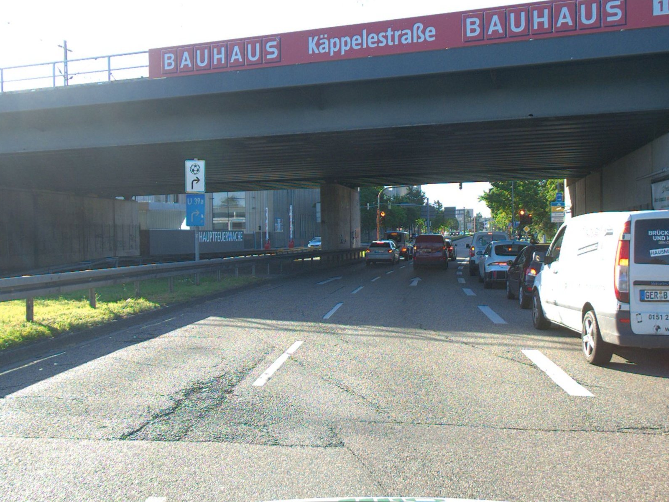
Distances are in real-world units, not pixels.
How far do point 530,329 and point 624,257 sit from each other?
2841 millimetres

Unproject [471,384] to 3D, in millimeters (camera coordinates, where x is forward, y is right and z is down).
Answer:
(6856, 1393, 1301)

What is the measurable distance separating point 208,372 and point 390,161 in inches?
1106

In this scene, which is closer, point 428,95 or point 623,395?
point 623,395

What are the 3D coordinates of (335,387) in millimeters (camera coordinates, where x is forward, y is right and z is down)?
(6643, 8, 1276)

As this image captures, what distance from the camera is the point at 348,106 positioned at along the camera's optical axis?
76.8 feet

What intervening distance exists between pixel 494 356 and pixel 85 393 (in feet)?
15.8

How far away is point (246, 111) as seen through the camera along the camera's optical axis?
24.7m

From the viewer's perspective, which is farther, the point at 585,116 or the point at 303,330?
the point at 585,116

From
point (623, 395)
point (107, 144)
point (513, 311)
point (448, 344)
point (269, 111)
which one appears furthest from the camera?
point (107, 144)

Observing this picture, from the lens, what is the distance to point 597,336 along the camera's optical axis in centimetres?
843

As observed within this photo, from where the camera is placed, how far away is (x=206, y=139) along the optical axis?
85.6 ft

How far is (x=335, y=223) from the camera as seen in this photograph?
43.2 metres

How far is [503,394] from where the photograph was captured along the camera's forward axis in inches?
252

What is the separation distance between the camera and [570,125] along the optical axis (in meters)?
23.4

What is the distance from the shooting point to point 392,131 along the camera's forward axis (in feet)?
80.6

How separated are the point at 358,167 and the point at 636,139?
15.6 metres

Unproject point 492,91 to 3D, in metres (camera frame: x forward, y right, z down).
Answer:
(21.68, 5.12, -4.91)

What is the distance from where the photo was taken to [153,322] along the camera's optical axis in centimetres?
1152

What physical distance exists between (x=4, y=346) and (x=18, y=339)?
0.99 feet

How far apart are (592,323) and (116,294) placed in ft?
34.2

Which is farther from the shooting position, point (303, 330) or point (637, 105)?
point (637, 105)

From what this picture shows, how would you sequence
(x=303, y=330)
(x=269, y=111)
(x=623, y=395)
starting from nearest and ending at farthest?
(x=623, y=395)
(x=303, y=330)
(x=269, y=111)
